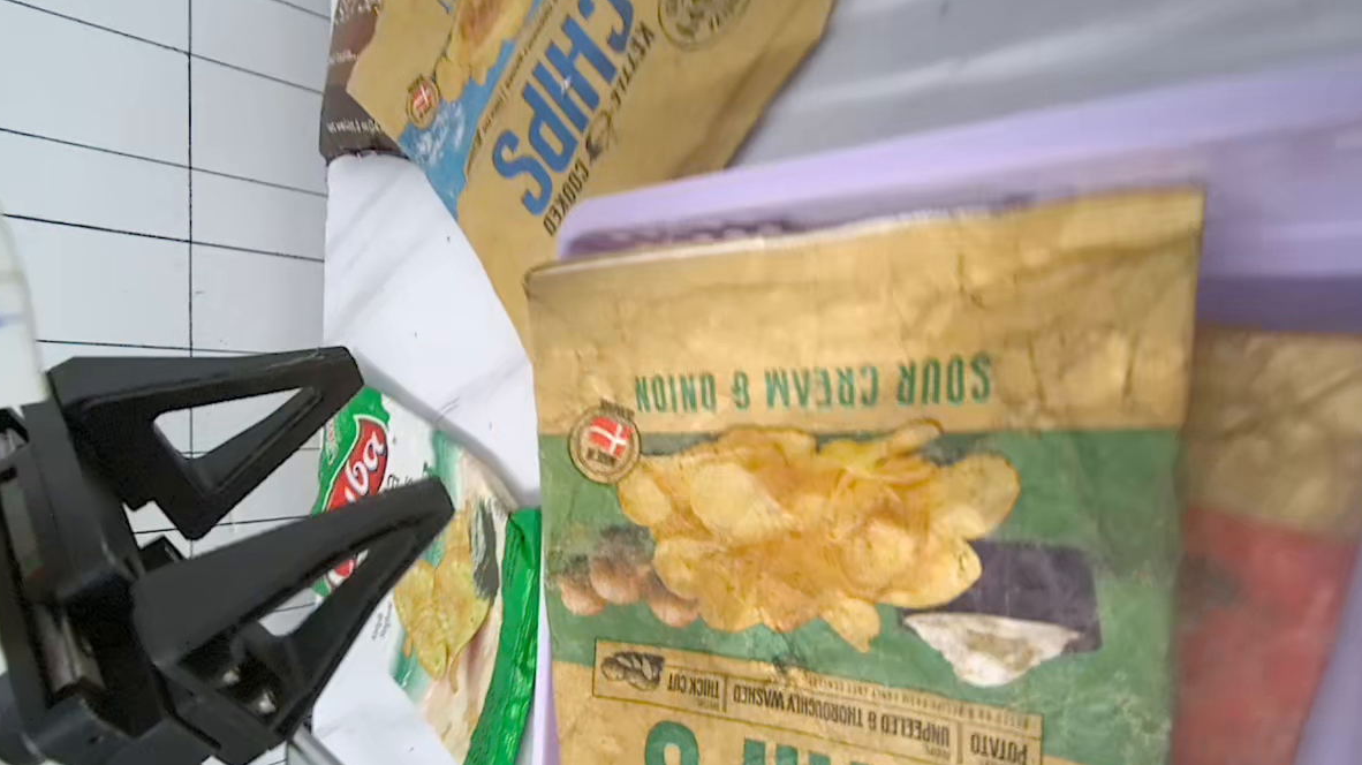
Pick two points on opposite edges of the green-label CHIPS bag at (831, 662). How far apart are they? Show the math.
Real size ≈ 18.6 cm
Edges: (554, 653), (1170, 674)
Size in pixels = √((1170 - 554)² + (674 - 653)²) = 616 px
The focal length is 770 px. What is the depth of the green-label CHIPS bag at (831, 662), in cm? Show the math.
Depth = focal length × real size / size in pixels = 770 × 18.6 / 616 = 23.3 cm
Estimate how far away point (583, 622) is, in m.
0.287
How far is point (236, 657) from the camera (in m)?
0.180
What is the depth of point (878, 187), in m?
0.213
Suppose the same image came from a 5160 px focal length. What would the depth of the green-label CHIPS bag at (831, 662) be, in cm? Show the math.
Depth = focal length × real size / size in pixels = 5160 × 18.6 / 616 = 155.8 cm
